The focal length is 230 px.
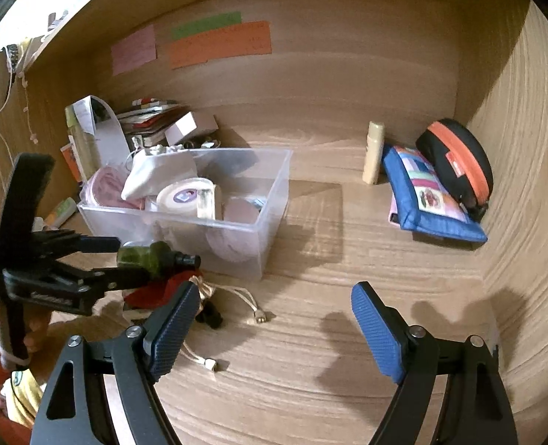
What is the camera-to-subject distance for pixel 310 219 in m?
0.29

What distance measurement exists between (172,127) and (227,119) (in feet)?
0.34

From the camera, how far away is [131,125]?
0.30 metres

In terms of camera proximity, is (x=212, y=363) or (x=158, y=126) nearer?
(x=212, y=363)

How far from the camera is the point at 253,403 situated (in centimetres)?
12.6

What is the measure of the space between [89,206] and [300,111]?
0.35 m

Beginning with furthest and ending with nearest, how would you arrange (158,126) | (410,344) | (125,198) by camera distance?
1. (158,126)
2. (125,198)
3. (410,344)

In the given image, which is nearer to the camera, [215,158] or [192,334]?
[192,334]

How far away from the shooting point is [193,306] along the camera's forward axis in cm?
9.9

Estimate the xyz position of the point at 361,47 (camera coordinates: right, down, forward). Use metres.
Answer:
(0.135, -0.271, 0.256)

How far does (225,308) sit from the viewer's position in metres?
0.20

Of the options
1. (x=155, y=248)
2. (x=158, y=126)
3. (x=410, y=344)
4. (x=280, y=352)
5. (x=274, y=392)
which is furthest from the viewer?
(x=158, y=126)

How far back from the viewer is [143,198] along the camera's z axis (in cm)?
25.1

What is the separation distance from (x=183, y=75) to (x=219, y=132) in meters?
0.14

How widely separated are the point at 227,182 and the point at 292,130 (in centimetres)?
15.0

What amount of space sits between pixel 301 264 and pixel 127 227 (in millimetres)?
198

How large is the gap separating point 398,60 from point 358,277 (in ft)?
1.08

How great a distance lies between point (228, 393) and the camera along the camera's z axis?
0.434 feet

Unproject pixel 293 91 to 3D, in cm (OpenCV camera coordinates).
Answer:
(3.3, -21.8, 33.5)

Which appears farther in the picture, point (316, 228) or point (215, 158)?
point (215, 158)

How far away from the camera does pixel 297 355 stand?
0.516 ft

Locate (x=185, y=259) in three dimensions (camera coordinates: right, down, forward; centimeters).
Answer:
(-7.9, 3.3, 19.2)

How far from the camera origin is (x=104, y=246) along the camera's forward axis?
0.21 meters
